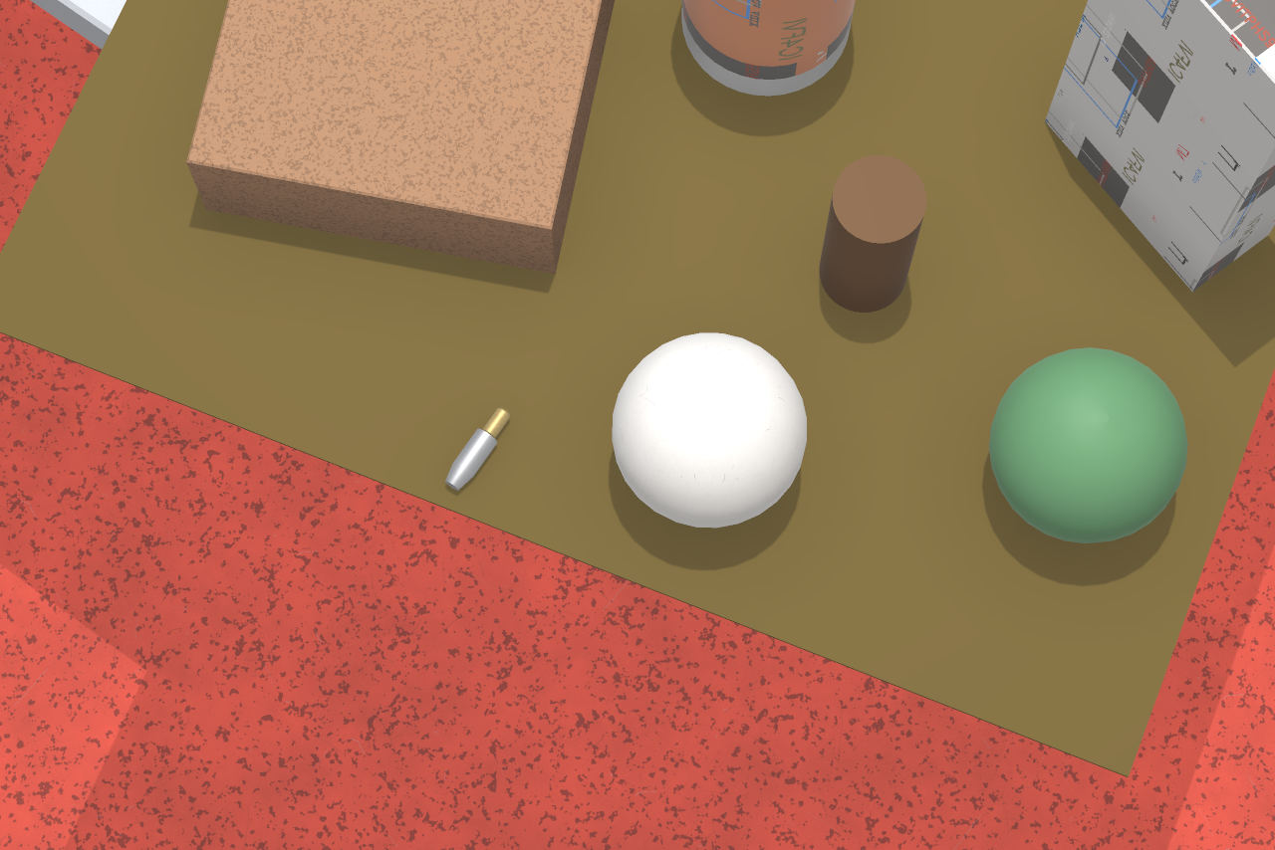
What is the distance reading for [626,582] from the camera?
70.94 inches

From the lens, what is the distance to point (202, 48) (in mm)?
1043

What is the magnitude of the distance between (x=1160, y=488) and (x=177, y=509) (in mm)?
991

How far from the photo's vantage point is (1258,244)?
1021 millimetres

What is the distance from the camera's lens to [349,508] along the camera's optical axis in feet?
5.958

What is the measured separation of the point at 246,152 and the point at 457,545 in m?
0.846

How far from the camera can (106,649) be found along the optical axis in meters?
1.789

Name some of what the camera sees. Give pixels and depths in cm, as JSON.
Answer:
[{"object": "plug", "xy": [476, 450], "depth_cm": 99.0}]

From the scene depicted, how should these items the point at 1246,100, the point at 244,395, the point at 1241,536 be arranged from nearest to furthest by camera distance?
the point at 1246,100
the point at 244,395
the point at 1241,536

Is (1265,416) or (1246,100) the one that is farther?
(1265,416)

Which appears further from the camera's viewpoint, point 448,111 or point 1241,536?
point 1241,536

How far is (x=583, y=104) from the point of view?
3.287 feet

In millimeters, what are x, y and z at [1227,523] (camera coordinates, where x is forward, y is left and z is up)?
(1813, -378, -63)

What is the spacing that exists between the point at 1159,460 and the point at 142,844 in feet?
3.210

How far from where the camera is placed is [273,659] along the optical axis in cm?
178.8

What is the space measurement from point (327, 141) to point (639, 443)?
15.5 cm

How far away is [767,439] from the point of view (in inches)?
36.97

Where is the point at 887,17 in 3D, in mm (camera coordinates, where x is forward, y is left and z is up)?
(1047, -92, 151)
